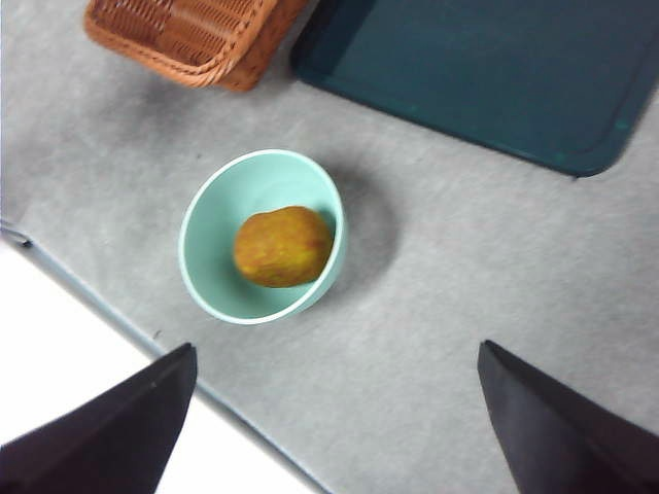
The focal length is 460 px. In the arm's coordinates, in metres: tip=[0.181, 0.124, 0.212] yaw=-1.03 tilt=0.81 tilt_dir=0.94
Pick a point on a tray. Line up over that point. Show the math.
Tray: pixel (484, 72)
Where the gripper would land: (452, 395)
Gap right in the image ≈ 0.042 m
Gap up in the image ≈ 0.222 m
Image right, in the arm's axes = (cos(yaw), sin(yaw)) = (cos(-1.03), sin(-1.03)) = (0.515, -0.857)
Image up, in the arm's axes = (-sin(yaw), cos(yaw)) = (0.857, 0.515)
Move = gap right · image right + gap up · image up = 0.042 · (0.515, -0.857) + 0.222 · (0.857, 0.515) = (0.212, 0.078) m
Target = tip + move = (0.181, 0.124) + (0.212, 0.078) = (0.393, 0.202) m
Distance to move = √(0.212² + 0.078²) = 0.226 m
Lined up before moving (within 0.02 m)? 0.226 ≥ 0.02, so no
